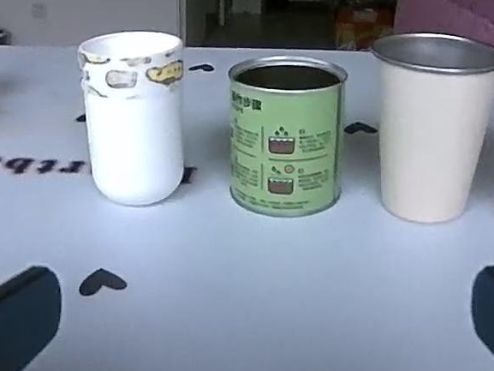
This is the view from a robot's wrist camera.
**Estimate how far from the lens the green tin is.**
35.6 cm

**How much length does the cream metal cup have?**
11.6 cm

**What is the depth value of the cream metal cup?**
33.5 cm

